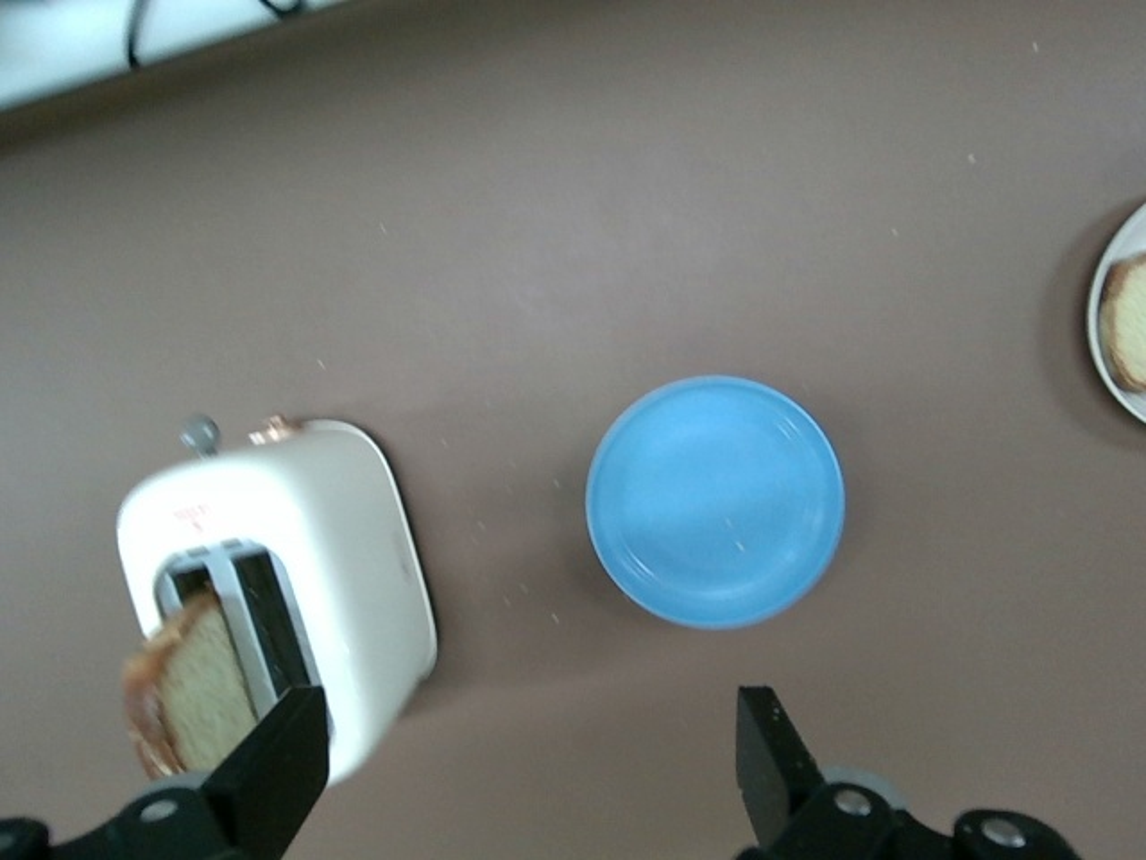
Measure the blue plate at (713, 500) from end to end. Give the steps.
True size ≈ 19.7 cm
Endpoints: (597, 549), (833, 454)
Size in pixels = √((833 - 597)² + (549 - 454)²) = 254 px
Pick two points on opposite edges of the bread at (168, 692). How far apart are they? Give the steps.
True size ≈ 7.1 cm
Endpoints: (126, 706), (241, 670)
Size in pixels = √((241 - 126)² + (706 - 670)²) = 121 px
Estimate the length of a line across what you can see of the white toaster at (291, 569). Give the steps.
True size ≈ 17.3 cm
Endpoints: (235, 641), (383, 454)
Size in pixels = √((383 - 235)² + (641 - 454)²) = 238 px
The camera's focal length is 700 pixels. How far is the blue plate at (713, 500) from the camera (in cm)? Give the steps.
Depth = focal length · true size / size in pixels = 700 · 19.7 / 254 = 54.3 cm
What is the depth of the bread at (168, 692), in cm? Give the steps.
Depth = focal length · true size / size in pixels = 700 · 7.1 / 121 = 41.1 cm
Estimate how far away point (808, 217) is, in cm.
53.0
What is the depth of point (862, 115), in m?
0.518
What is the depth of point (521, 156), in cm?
53.6
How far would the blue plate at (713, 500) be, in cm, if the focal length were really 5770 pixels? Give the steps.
Depth = focal length · true size / size in pixels = 5770 · 19.7 / 254 = 447.5 cm
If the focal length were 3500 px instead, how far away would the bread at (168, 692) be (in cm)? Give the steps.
Depth = focal length · true size / size in pixels = 3500 · 7.1 / 121 = 205.4 cm
